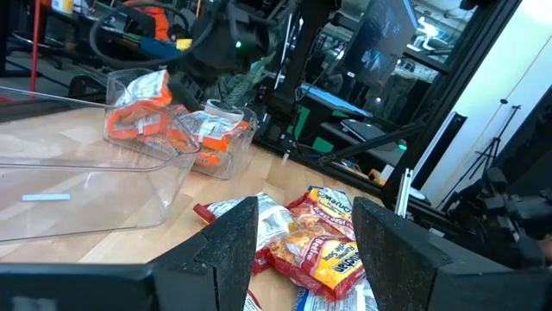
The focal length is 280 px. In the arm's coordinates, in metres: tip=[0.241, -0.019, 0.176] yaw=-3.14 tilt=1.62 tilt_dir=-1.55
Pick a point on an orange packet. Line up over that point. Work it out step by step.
Orange packet: pixel (137, 109)
Spot straight below the gripper: below the picture
Offset right in the picture ≈ -0.219 m
Offset up in the picture ≈ 0.359 m
Picture right, in the arm's axes = (cos(yaw), sin(yaw)) = (cos(-3.14), sin(-3.14)) = (-1.000, -0.002)
Picture up, in the arm's axes = (-sin(yaw), cos(yaw)) = (0.002, -1.000)
Move = offset right × picture right + offset up × picture up = -0.219 × (-1.000, -0.002) + 0.359 × (0.002, -1.000) = (0.220, -0.359) m
Target = tip + move = (0.241, -0.019) + (0.220, -0.359) = (0.461, -0.378) m
Distance to move = √(0.220² + (-0.359)²) = 0.421 m
Lined up before the move (within 0.02 m)? 0.421 ≥ 0.02, so no
